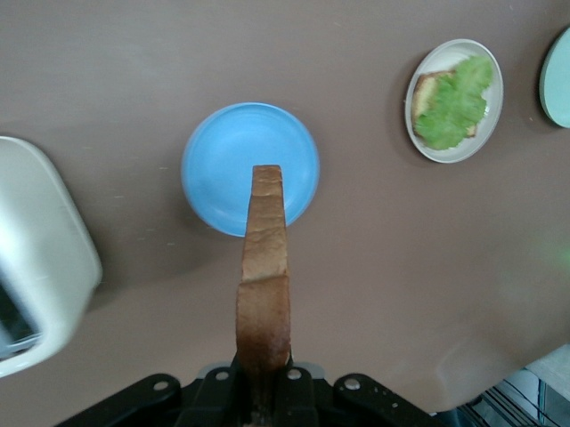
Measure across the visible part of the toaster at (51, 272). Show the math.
Physical size ≈ 23.0 cm
Edges: (51, 162), (51, 356)
Size in pixels = 356 − 162 = 194 px
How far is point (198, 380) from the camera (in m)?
0.122
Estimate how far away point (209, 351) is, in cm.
60.1
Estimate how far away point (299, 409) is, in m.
0.091
